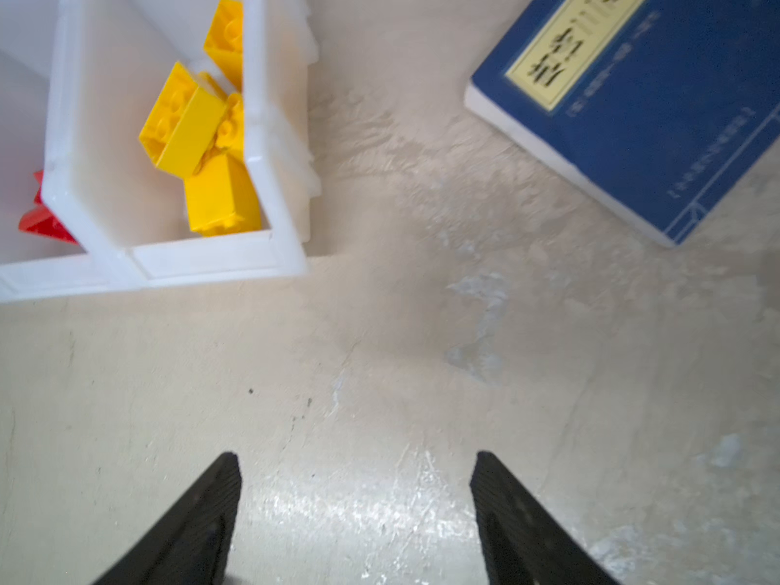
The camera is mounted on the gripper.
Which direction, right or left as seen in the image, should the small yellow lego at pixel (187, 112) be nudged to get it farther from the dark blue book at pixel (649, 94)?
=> left
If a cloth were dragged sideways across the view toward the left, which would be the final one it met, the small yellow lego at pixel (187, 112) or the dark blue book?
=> the small yellow lego
